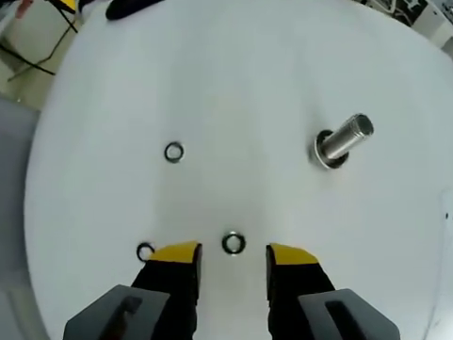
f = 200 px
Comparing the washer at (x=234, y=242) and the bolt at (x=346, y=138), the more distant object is the washer.
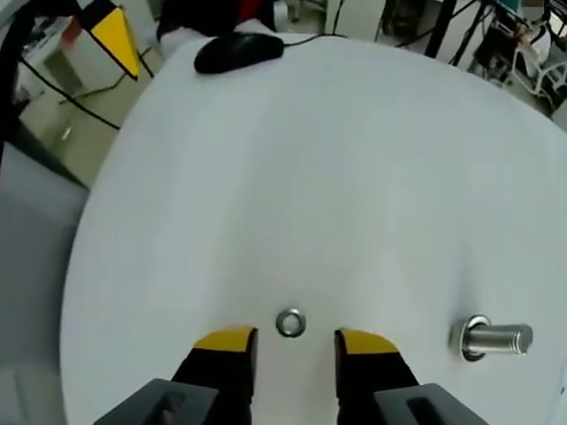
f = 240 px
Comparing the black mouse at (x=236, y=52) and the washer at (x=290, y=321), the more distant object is the black mouse.
